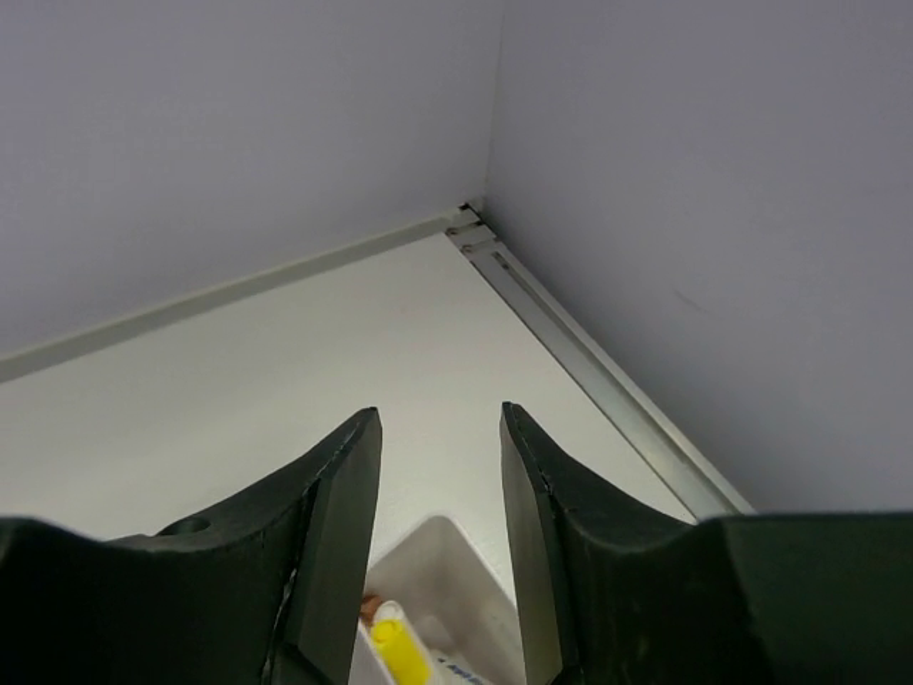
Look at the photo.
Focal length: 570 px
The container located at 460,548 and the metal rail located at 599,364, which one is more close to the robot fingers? container
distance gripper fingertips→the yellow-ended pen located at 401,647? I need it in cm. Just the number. 11.2
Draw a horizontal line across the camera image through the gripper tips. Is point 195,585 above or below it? below
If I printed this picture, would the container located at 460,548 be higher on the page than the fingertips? no
